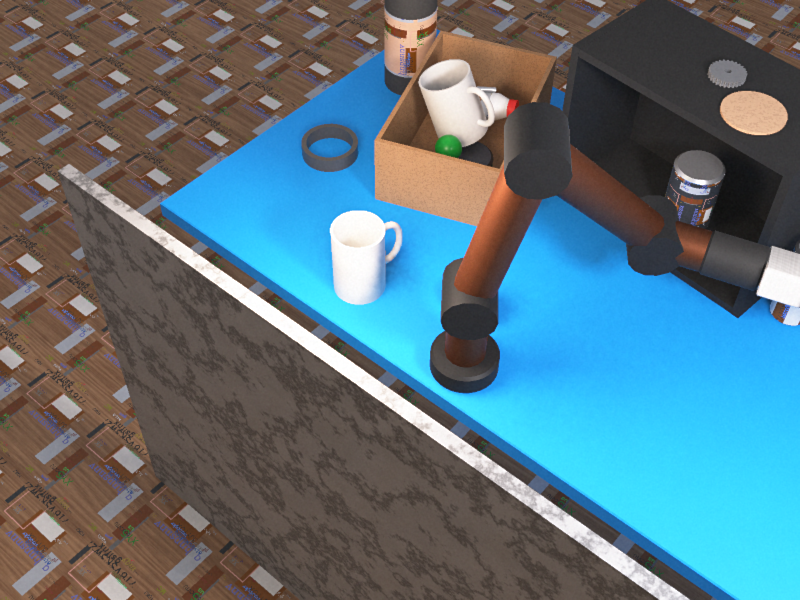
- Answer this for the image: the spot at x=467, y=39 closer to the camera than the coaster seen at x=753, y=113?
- no
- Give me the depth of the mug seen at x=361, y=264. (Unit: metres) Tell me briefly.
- That's 1.44 metres.
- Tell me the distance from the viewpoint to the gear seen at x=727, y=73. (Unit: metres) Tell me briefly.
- It's about 1.40 metres away.
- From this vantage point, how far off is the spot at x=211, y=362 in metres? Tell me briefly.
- Maybe 1.49 metres.
